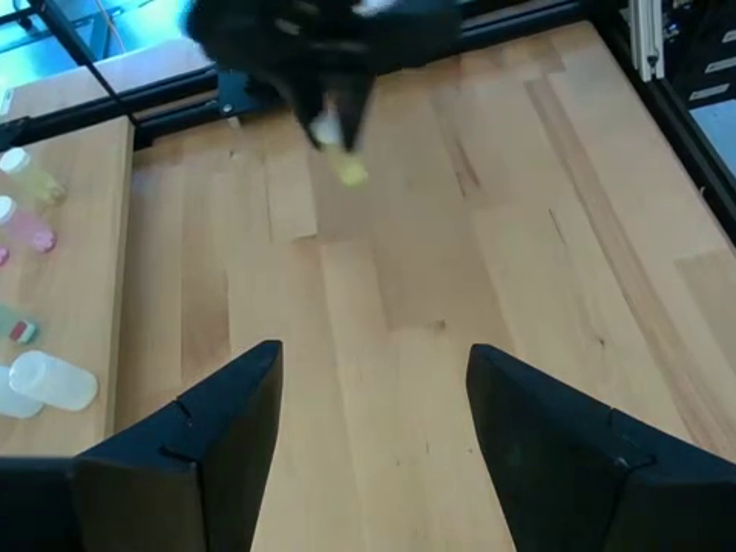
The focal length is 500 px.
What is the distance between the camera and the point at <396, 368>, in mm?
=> ~407 mm
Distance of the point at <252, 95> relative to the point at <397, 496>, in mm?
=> ~437 mm
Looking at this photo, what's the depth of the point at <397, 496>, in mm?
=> ~363 mm
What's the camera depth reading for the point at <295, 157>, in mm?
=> ~530 mm
